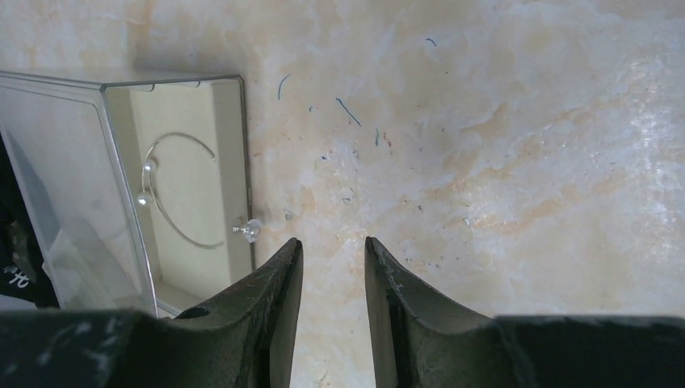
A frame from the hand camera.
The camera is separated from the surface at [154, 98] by 12 inches.
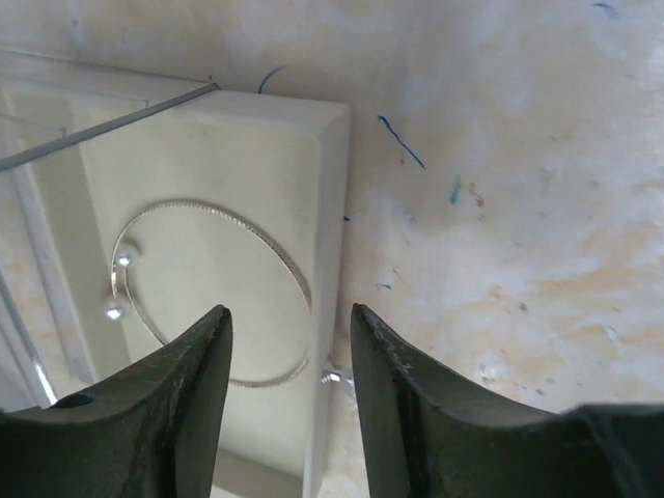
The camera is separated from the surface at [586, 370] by 7 inches.
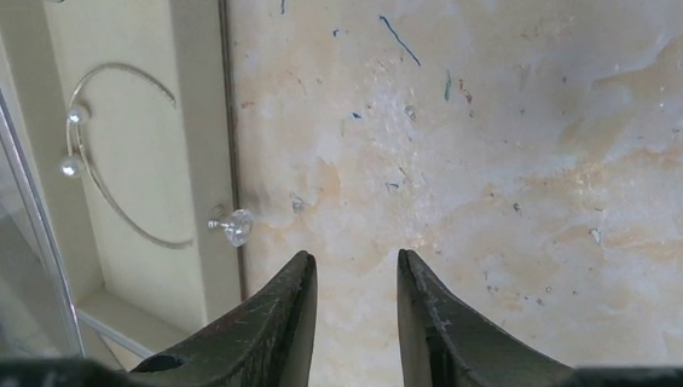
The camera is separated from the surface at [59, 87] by 13 inches.
